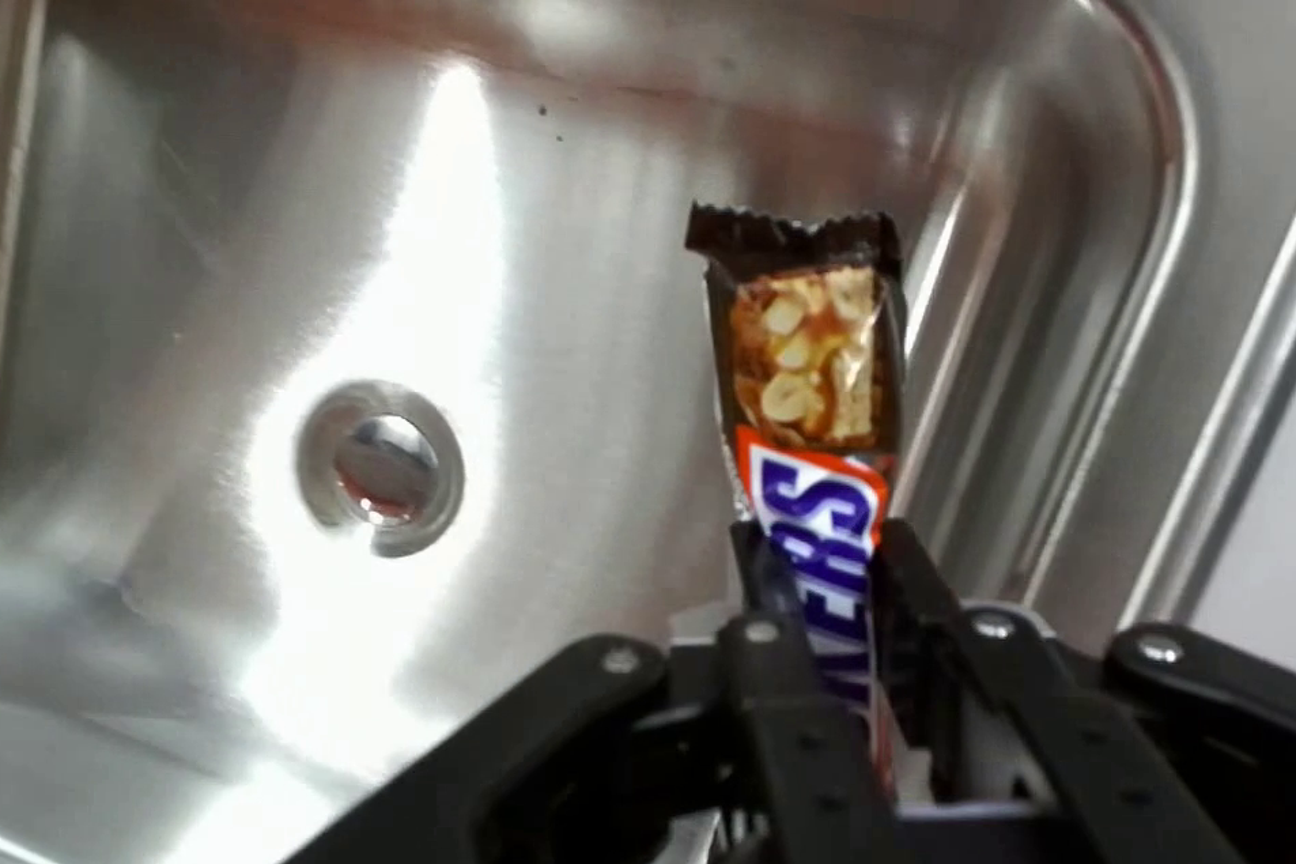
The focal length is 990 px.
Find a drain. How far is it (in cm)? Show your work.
Position in the image: (381, 457)
Endpoints: (308, 425), (456, 505)
Span in pixels = √((456 − 308)² + (505 − 425)²) = 168 px
Actual span ≈ 6.6 cm
Depth = focal length × actual span ÷ span in pixels = 990 × 6.6 ÷ 168 = 38.9 cm
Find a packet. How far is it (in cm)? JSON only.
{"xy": [804, 297], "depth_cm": 14.9}
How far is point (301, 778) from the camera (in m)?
0.40
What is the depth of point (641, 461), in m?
0.35
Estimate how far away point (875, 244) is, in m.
0.15
